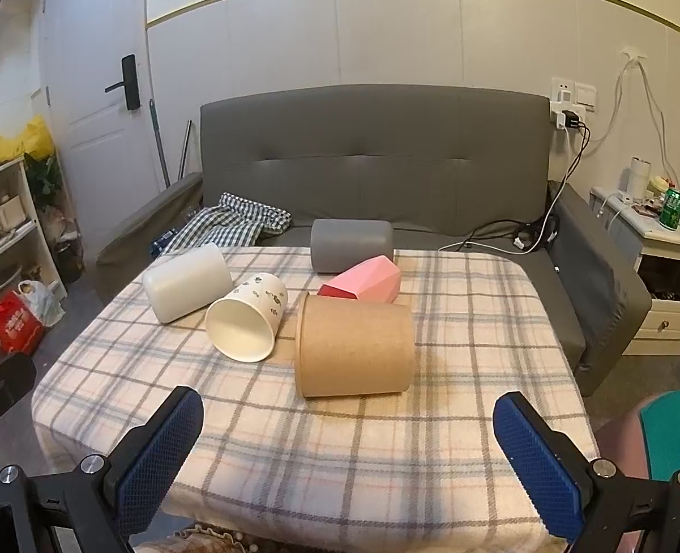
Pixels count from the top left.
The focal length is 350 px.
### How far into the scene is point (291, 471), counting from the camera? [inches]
8.9 in.

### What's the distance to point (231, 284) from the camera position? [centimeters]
Close to 41.1 cm.

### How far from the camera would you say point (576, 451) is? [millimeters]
It's 64 mm away.

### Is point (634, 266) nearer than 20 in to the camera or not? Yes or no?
No.

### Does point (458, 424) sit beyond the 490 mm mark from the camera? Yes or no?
No.

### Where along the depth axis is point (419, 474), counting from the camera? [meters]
Point (419, 474) sits about 0.216 m away.

